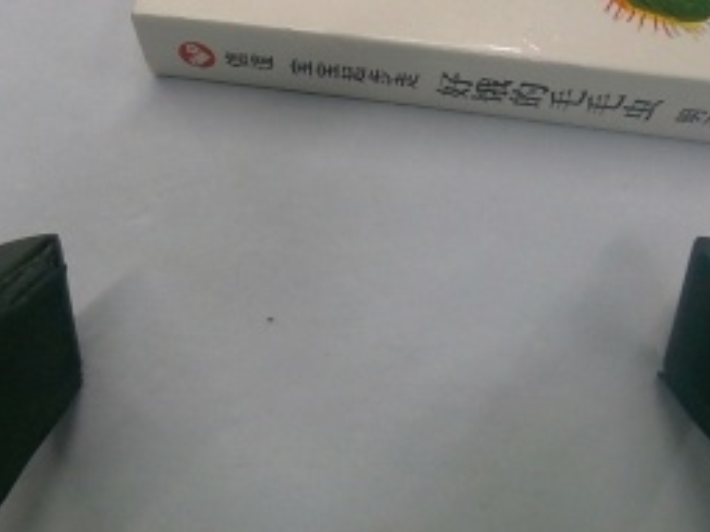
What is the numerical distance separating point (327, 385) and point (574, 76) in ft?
0.226

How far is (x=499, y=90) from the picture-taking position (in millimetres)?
112

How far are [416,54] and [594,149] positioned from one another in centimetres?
3.9

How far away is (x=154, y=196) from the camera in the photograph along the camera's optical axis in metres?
0.107

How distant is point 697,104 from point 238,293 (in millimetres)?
88

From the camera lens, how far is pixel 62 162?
10.9 centimetres

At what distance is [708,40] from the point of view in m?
0.108

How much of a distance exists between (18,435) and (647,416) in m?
0.090

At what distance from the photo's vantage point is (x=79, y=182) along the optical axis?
108mm

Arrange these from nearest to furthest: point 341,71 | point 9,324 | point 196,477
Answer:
point 9,324 → point 196,477 → point 341,71

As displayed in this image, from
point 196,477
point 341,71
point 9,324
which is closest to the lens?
point 9,324

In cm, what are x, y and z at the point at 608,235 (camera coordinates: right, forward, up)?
(4.5, 10.9, 0.5)

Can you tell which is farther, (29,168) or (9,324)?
(29,168)

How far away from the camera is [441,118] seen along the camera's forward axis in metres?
0.117

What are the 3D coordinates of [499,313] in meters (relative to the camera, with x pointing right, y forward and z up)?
(0.024, 0.102, -0.008)

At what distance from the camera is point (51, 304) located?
0.075 meters

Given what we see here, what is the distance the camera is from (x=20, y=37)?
0.120 meters

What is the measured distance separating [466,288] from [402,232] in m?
0.015

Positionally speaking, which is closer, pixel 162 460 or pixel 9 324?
pixel 9 324

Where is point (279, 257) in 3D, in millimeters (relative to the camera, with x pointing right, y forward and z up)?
(-13, 104, 1)

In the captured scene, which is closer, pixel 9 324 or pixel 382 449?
pixel 9 324

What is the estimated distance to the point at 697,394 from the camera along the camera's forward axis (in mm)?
80

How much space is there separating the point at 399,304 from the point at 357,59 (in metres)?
0.045
